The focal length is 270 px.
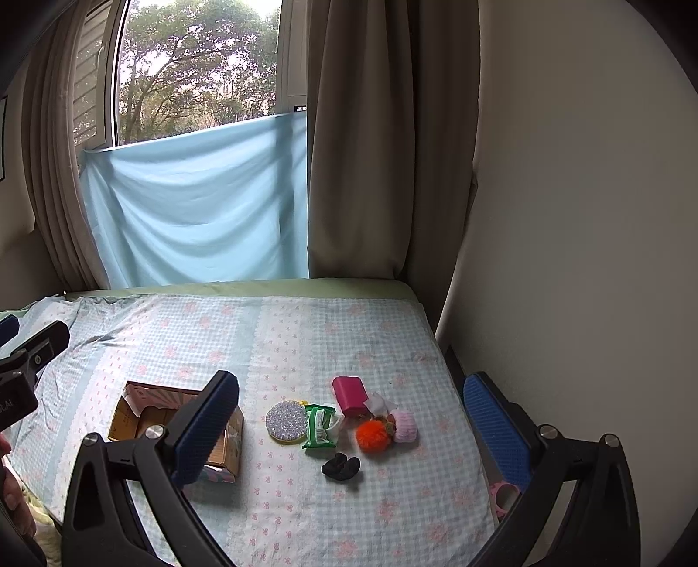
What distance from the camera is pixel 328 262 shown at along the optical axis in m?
1.024

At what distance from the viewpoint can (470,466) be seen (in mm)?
465

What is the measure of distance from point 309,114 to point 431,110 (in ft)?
1.277

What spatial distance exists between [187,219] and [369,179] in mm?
843

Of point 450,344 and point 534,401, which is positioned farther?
point 450,344

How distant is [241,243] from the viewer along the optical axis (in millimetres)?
1142

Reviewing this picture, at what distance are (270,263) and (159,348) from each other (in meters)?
0.669

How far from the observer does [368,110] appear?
25.56 inches

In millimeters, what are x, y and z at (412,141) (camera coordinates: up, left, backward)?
(509, -201, -739)

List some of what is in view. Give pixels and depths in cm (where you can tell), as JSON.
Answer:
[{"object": "plain cream wall", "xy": [589, 196]}, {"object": "pale blue checked sheet", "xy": [306, 332], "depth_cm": 80.4}]

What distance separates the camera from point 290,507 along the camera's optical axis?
406 mm

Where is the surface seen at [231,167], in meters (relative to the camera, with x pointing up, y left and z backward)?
(0.545, 0.487, -0.934)

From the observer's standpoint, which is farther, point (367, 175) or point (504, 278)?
point (367, 175)

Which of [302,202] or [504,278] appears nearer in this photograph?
[504,278]

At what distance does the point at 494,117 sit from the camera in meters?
0.582

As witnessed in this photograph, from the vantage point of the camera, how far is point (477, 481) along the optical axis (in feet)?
1.421

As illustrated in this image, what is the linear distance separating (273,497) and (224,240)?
1.060 meters

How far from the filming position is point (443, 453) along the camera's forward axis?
50.4 centimetres
